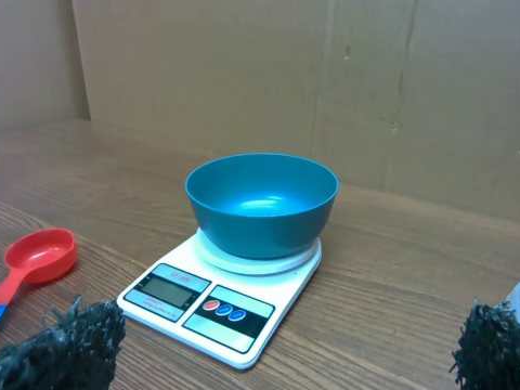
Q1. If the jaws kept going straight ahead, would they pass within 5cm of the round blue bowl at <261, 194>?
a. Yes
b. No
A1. b

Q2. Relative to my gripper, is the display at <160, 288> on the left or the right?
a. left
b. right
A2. a

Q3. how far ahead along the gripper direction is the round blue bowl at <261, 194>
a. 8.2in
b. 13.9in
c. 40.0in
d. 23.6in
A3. b

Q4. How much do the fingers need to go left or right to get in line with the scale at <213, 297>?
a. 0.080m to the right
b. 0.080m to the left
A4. b

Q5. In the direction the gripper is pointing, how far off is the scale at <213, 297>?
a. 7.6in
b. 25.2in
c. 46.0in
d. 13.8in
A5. a

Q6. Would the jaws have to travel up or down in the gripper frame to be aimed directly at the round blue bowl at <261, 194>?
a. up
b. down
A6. b

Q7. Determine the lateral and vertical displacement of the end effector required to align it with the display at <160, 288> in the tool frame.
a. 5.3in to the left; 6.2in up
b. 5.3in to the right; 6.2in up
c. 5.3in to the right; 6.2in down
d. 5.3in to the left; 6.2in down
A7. d

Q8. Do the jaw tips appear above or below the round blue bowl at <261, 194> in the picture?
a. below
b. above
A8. a

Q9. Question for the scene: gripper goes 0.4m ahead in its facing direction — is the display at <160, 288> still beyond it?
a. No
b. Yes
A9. a

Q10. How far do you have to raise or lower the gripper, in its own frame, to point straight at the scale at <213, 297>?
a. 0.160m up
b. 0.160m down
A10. b

